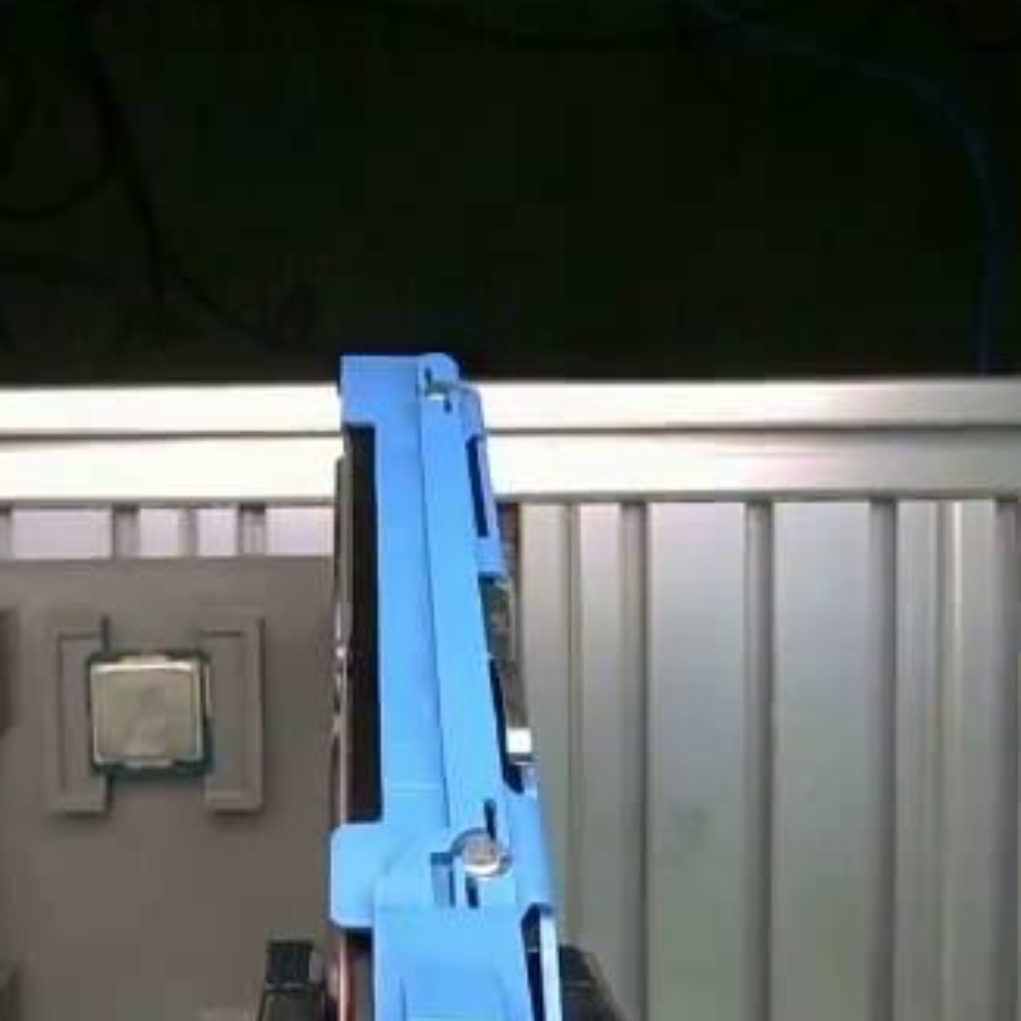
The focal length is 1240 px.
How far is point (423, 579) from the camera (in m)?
0.17
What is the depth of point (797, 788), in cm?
39.4
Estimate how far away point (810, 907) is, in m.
0.40
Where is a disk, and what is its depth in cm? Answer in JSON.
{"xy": [413, 629], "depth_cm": 16.7}
